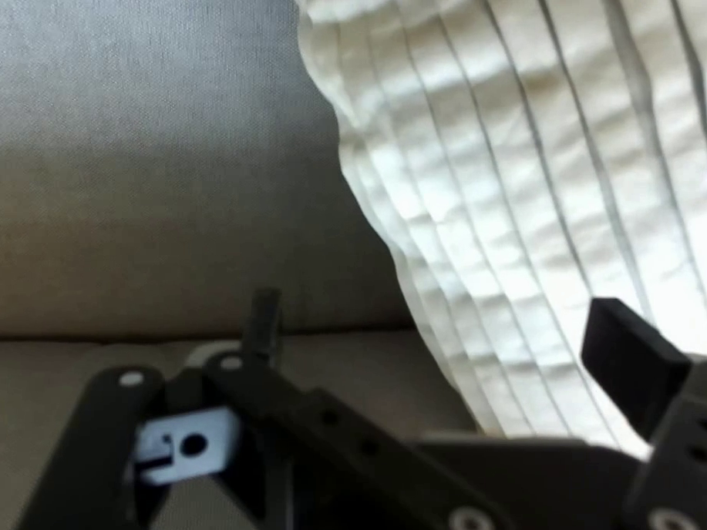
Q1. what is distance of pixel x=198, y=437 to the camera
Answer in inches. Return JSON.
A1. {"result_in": 4.4}

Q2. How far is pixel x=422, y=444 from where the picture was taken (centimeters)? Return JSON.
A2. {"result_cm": 9.8}

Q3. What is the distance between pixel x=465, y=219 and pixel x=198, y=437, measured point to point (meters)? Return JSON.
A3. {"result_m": 0.163}

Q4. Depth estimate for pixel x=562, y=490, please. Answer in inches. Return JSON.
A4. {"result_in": 3.5}

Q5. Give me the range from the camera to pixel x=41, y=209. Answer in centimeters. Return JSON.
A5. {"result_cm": 32.4}

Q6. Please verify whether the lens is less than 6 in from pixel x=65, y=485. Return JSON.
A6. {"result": true}

